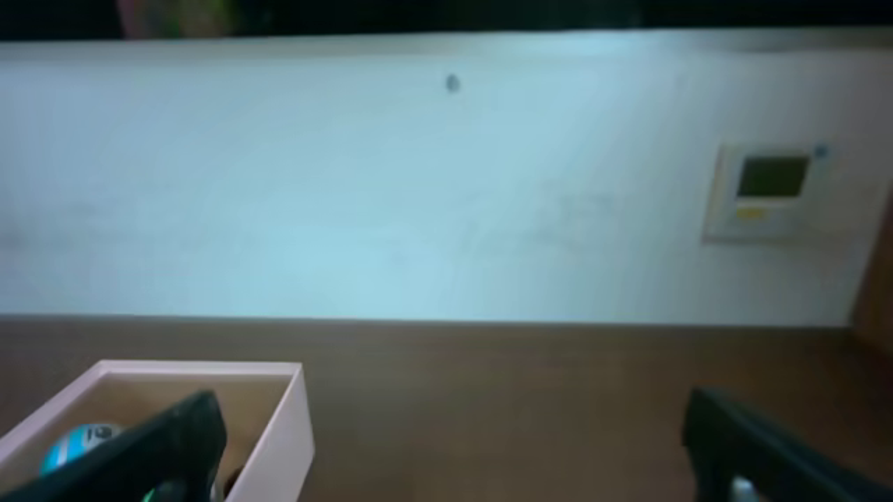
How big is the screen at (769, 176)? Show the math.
Actual size: about 8.0 cm
Endpoints: (741, 176), (805, 176)
Size in the image = 805 - 741 = 64 px
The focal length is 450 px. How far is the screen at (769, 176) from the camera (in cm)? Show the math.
Depth = focal length * actual size / size in the image = 450 * 8.0 / 64 = 56.2 cm
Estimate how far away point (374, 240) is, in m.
0.644
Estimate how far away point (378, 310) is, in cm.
68.1
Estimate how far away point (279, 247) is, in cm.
65.3
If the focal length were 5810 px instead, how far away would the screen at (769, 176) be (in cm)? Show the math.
Depth = focal length * actual size / size in the image = 5810 * 8.0 / 64 = 726.2 cm
